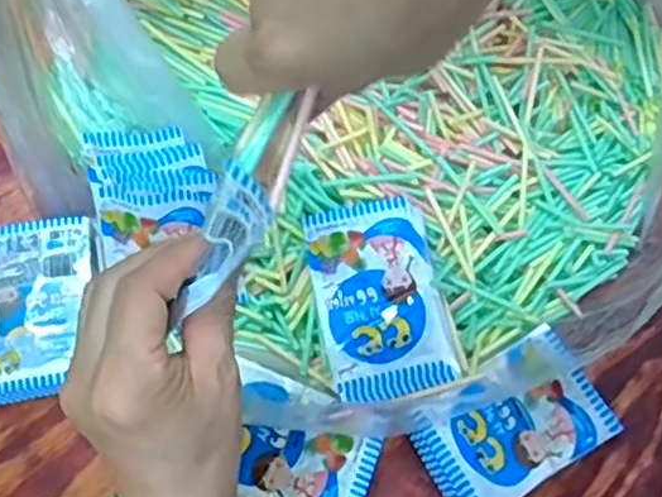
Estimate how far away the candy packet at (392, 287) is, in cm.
45.6
